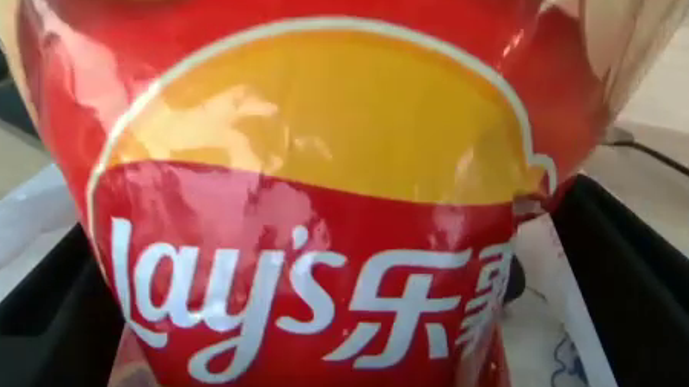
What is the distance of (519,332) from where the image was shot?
23.2cm

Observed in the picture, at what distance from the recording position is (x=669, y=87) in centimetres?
42.8

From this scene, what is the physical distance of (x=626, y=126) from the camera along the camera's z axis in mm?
456

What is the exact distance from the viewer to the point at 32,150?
1.387 feet

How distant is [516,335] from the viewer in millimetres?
232

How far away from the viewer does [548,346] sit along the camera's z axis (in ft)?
0.732

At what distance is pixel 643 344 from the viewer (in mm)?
87

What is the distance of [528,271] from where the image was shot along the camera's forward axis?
25.0cm
